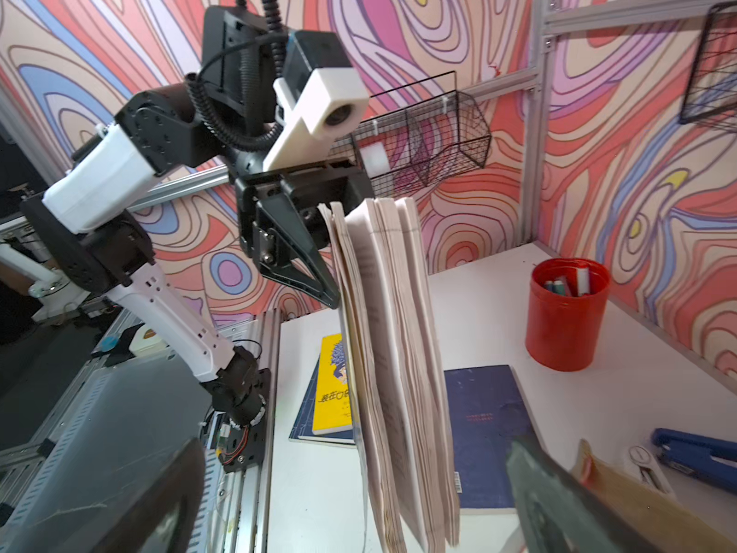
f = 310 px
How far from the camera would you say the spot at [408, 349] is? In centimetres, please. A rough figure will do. ~15 cm
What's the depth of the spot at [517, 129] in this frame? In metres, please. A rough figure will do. ~0.76 m
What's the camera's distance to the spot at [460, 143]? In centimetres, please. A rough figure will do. ~71 cm
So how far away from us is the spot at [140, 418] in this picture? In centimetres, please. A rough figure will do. ~66 cm
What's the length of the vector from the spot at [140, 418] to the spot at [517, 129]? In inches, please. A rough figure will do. ~42 in
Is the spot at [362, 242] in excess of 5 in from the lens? yep
